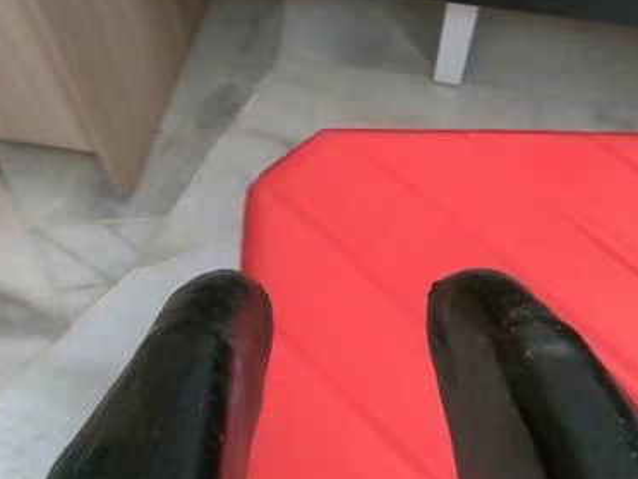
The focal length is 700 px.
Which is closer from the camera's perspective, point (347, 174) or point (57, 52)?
point (347, 174)

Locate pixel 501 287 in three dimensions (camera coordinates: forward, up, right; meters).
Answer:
(0.090, -0.006, 0.023)

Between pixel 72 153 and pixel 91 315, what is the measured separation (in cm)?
24.1

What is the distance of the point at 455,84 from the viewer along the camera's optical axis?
0.96 metres

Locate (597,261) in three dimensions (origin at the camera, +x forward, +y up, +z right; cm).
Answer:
(32.3, -1.1, 12.8)

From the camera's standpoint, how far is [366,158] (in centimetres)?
35.7

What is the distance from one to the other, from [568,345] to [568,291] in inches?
10.15

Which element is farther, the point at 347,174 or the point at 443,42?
the point at 443,42

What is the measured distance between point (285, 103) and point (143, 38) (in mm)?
211

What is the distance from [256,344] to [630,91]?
99.8cm

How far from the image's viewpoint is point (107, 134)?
790mm

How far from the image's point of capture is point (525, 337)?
0.243 ft

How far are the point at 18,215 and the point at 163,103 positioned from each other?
9.34 inches

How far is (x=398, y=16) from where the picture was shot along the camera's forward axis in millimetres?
1034

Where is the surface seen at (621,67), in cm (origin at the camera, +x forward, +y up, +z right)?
(98.4, 23.9, 42.2)

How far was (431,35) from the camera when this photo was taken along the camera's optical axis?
1.01m

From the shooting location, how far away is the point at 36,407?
0.75 meters

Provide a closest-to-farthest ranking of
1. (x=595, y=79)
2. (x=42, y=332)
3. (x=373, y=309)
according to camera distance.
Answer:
1. (x=373, y=309)
2. (x=42, y=332)
3. (x=595, y=79)

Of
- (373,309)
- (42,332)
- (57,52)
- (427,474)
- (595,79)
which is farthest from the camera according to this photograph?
(595,79)

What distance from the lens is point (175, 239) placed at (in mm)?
854

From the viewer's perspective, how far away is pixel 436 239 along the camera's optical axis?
0.33 meters

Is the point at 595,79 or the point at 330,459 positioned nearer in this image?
the point at 330,459

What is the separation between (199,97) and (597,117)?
1.770 feet
